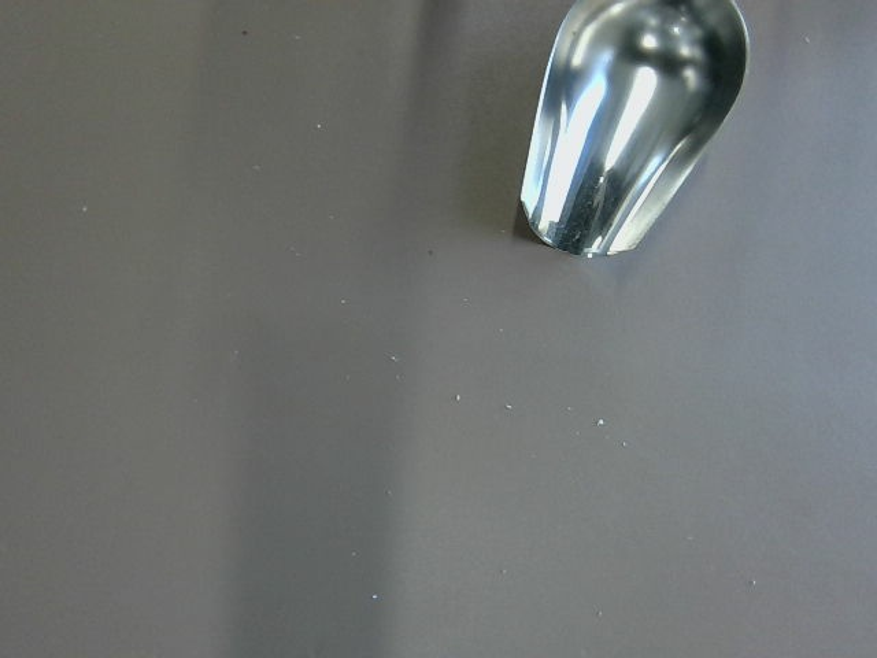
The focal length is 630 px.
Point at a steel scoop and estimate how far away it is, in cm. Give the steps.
Pixel: (644, 76)
Endpoints: (539, 102), (709, 139)
Span in the image = √((709 - 539)² + (139 - 102)²) = 174 px
Real span ≈ 9.1 cm
Depth = focal length · real span / span in the image = 630 · 9.1 / 174 = 32.9 cm
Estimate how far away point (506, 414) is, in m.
0.36
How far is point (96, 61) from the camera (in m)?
0.37
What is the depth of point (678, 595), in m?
0.35
